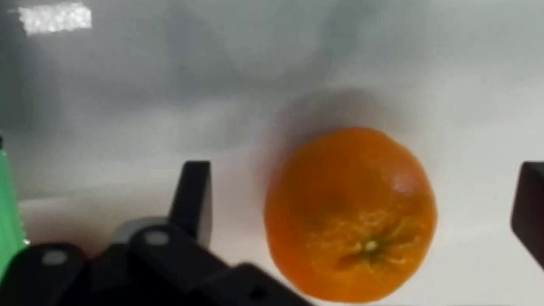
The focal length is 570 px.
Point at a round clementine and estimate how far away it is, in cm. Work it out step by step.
Location: (351, 210)
Edges: (266, 231), (433, 201)
Size in the image = √((433 − 266)² + (231 − 201)²) = 170 px
Physical size ≈ 5.0 cm
Distance = focal length × physical size / size in the image = 570 × 5.0 / 170 = 16.8 cm
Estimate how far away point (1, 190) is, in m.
0.150
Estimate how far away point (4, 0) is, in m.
0.153
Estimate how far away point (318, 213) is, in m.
0.161
